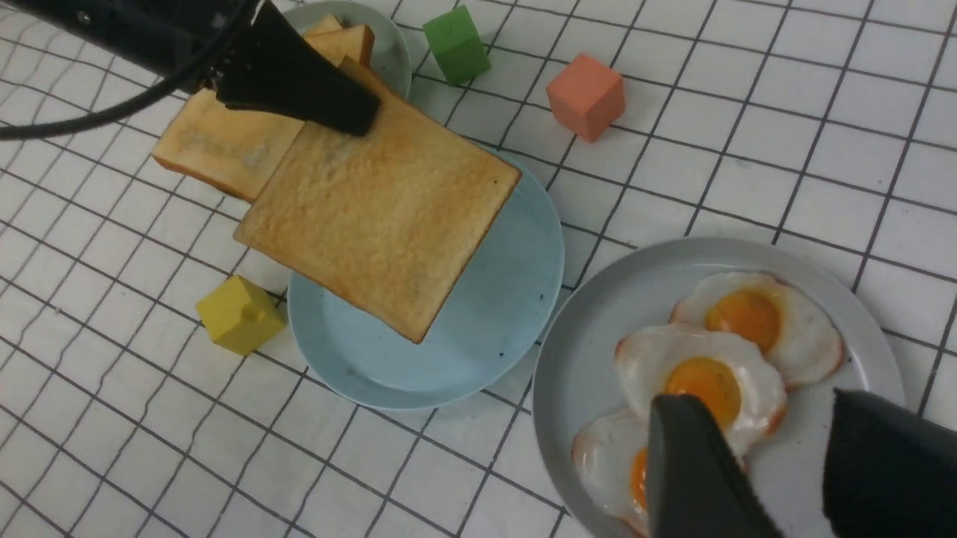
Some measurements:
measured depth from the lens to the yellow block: 442 mm
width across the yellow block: 51 mm
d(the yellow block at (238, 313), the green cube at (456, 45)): 239 mm
